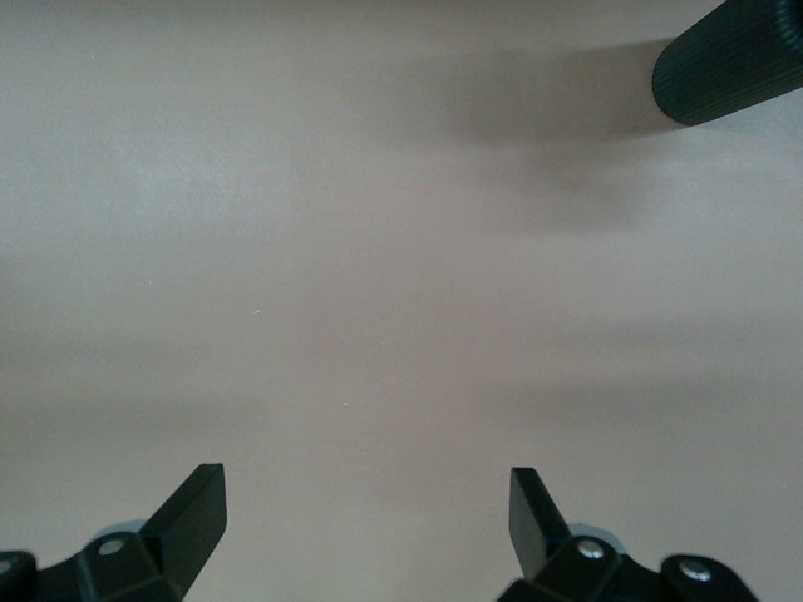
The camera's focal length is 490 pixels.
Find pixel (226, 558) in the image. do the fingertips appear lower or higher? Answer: higher
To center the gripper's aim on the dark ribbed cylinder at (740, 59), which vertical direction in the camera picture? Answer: up
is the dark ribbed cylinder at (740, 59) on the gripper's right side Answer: yes
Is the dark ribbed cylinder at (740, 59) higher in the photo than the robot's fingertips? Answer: yes
